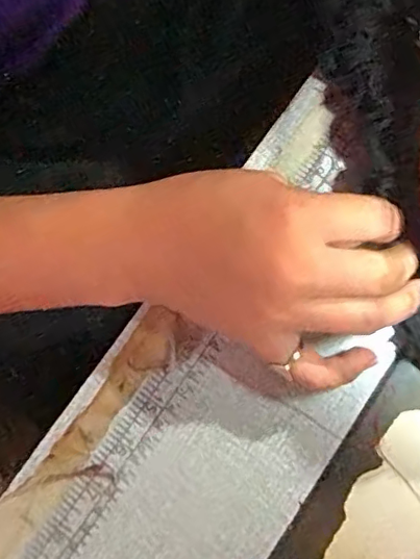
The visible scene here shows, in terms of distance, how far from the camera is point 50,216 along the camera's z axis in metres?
0.276

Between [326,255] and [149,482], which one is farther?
[149,482]

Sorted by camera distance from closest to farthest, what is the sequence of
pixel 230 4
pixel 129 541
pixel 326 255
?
pixel 326 255, pixel 129 541, pixel 230 4

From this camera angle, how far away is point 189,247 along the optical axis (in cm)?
26.4

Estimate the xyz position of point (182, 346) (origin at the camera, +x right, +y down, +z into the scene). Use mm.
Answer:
(-14, 34, 316)

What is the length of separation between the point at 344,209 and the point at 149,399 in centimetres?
14.5

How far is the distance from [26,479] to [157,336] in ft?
0.313

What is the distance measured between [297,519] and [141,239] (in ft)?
0.526

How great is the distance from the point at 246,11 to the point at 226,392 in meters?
0.265

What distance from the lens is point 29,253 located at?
27.9 centimetres

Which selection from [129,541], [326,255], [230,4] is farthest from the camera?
[230,4]

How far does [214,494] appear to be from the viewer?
1.006 ft

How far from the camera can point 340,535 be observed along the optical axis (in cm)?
29.9

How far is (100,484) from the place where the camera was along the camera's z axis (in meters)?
0.311

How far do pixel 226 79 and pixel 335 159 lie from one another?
0.432 feet

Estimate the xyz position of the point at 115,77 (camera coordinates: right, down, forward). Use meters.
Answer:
(-0.067, -0.144, 0.408)

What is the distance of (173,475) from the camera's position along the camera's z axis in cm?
30.9

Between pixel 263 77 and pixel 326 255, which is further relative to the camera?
pixel 263 77

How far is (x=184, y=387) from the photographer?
31.4cm

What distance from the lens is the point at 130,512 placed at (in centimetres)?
30.8

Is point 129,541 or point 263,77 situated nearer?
point 129,541

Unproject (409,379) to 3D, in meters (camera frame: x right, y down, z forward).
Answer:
(0.104, 0.052, 0.305)

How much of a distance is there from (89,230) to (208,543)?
0.542ft
